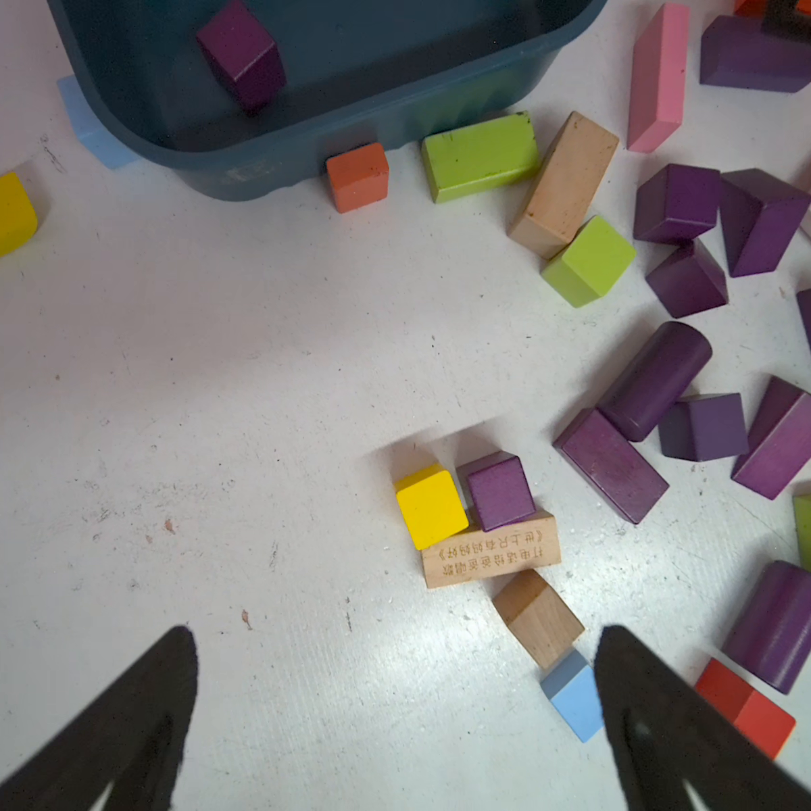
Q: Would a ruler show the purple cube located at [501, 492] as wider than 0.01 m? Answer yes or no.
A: yes
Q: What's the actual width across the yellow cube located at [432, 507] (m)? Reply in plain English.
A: Just about 0.030 m.
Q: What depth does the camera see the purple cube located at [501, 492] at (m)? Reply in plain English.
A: That's 0.227 m.
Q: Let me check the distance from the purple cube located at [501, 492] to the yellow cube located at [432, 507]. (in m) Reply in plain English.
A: Straight line: 0.035 m.
